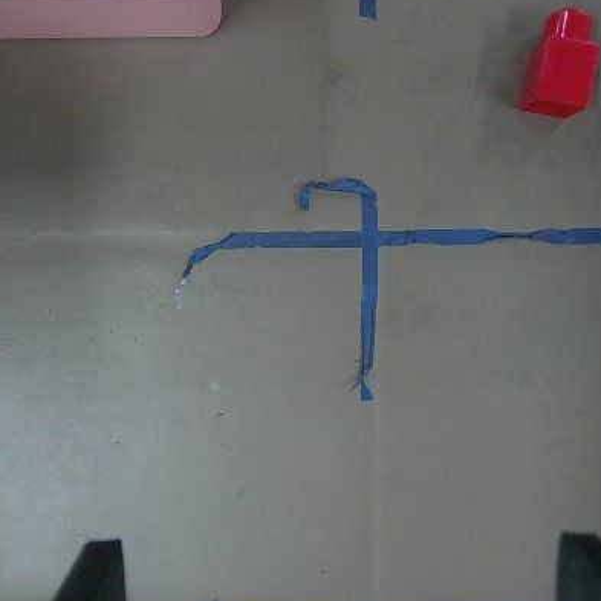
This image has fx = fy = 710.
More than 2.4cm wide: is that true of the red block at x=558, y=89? Yes
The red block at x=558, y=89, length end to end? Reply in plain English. Looks like 6.1cm.
